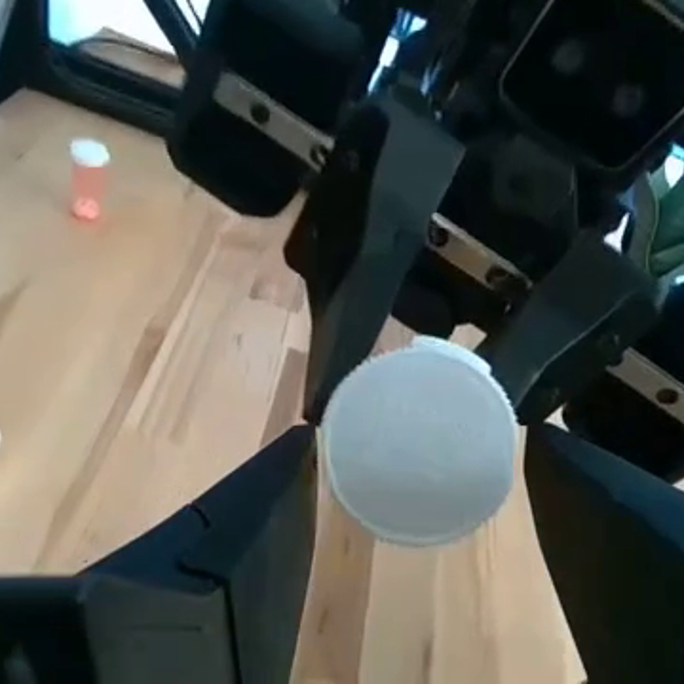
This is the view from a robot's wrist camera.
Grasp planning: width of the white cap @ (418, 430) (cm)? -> 2.9 cm
